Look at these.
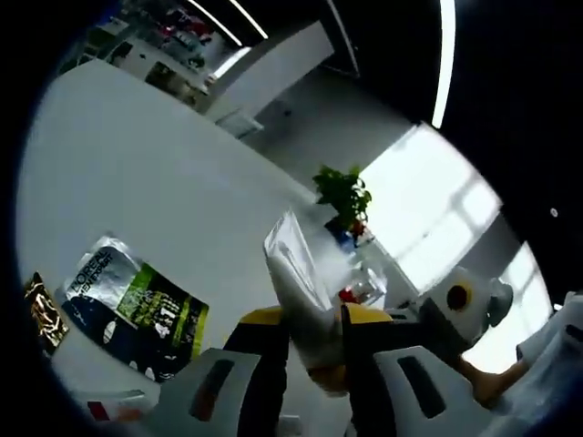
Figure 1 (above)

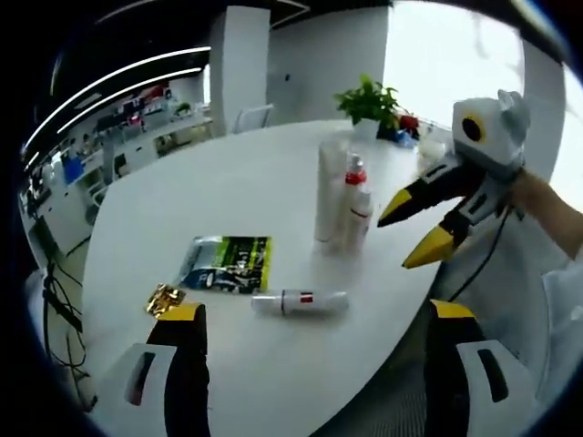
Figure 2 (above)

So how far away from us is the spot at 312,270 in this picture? 0.30 metres, roughly.
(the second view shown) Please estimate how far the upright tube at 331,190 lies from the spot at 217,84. That's roughly 2.84 metres.
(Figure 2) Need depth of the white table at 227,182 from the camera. Close to 0.51 metres.
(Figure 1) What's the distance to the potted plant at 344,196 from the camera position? Looks like 0.98 metres.
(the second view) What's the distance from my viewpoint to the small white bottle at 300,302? The camera is 0.22 metres from the small white bottle at 300,302.
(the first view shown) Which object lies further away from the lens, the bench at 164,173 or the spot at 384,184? That's the spot at 384,184.
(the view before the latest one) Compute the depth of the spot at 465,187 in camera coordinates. The camera is 1.97 metres from the spot at 465,187.
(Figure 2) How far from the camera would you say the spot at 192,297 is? The camera is 0.24 metres from the spot at 192,297.
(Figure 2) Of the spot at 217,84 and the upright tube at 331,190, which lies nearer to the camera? It looks like the upright tube at 331,190 is nearer.
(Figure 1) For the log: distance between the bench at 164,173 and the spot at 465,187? Estimated: 2.97 metres.
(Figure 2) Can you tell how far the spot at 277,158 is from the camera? 0.66 metres or so.
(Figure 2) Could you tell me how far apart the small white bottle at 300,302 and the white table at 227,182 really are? 0.43 metres or so.
